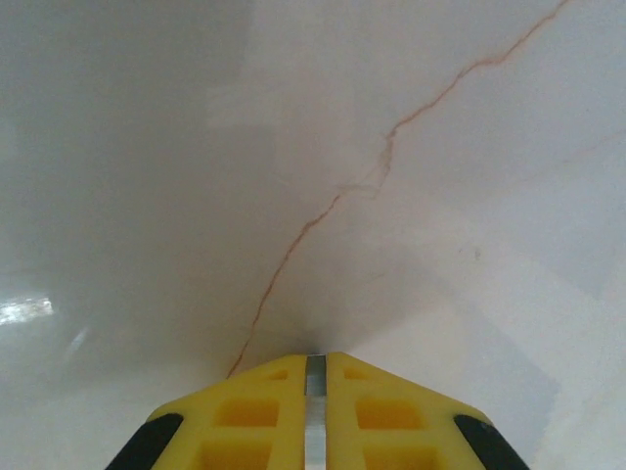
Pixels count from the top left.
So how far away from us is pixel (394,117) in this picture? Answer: 2.9 inches
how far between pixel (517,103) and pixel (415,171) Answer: 1.1 inches
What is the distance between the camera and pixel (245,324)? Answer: 3.3 inches
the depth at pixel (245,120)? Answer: 2.5 inches
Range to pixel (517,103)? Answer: 3.2 inches
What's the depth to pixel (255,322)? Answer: 3.3 inches
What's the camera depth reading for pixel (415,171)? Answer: 3.2 inches
